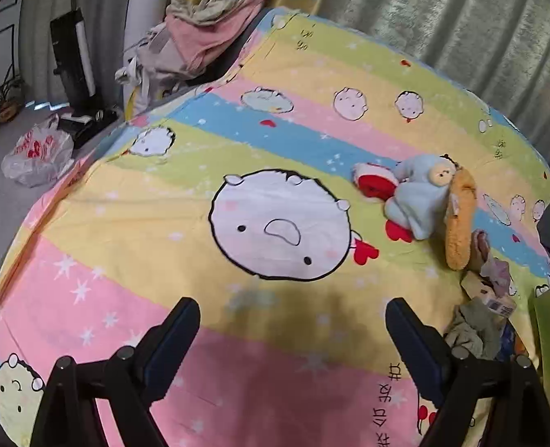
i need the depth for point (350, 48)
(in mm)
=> about 437 mm
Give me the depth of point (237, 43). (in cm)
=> about 45.5 cm
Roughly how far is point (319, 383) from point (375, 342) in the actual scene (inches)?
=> about 2.4 in
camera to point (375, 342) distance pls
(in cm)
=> about 17.9 cm
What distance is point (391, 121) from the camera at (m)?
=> about 0.472 m
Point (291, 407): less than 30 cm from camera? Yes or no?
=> yes
